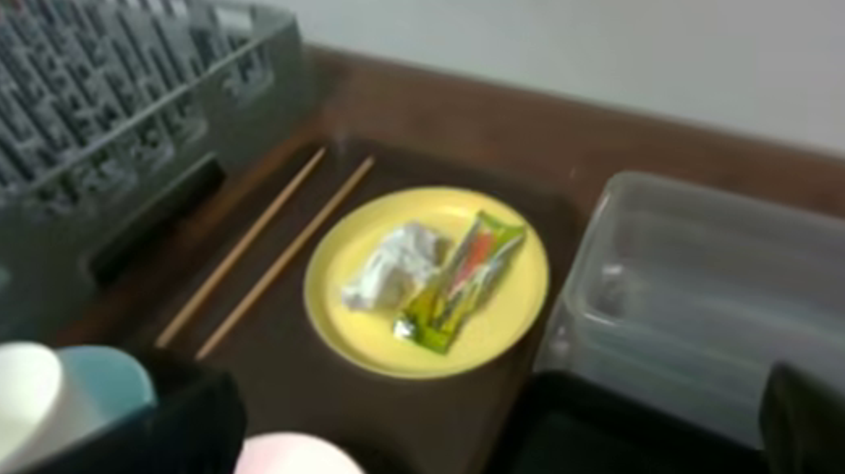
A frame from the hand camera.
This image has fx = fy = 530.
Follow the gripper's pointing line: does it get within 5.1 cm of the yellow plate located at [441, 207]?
Nope

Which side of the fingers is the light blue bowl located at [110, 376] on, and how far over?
I'd say 23.4 cm left.

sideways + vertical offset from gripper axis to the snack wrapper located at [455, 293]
Move 2.9 cm left and 14.1 cm down.

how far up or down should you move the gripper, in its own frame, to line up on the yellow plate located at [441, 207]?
It's 11.3 cm down.

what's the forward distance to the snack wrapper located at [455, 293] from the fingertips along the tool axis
I'd say 26.4 cm.

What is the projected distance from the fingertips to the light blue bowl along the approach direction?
17.7 cm.

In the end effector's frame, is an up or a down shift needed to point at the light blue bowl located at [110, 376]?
You'd move down.

